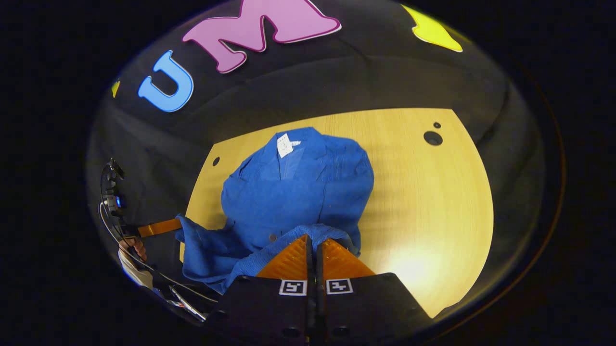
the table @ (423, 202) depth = 25.5 centimetres
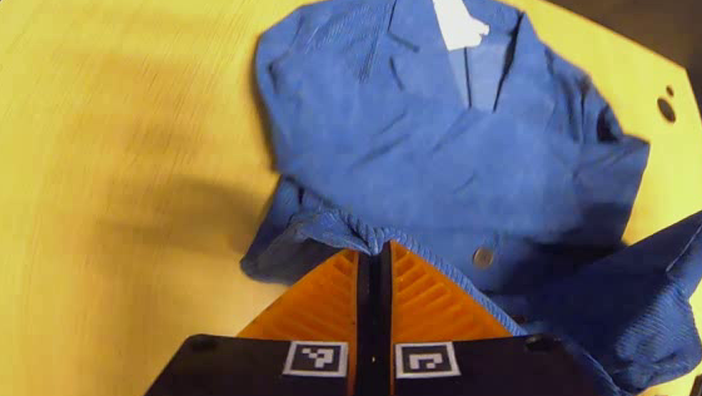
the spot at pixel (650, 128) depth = 48.7 centimetres
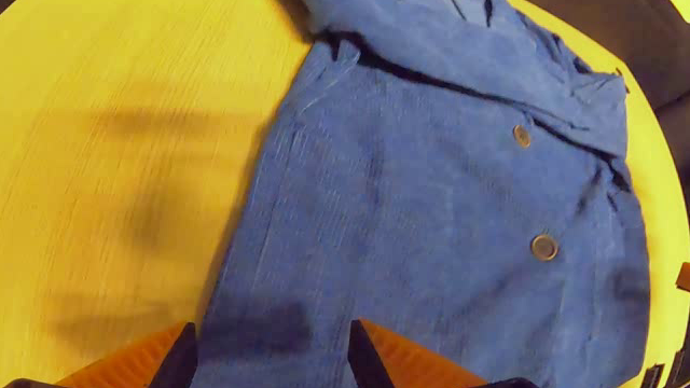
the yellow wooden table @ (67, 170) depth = 17.2 centimetres
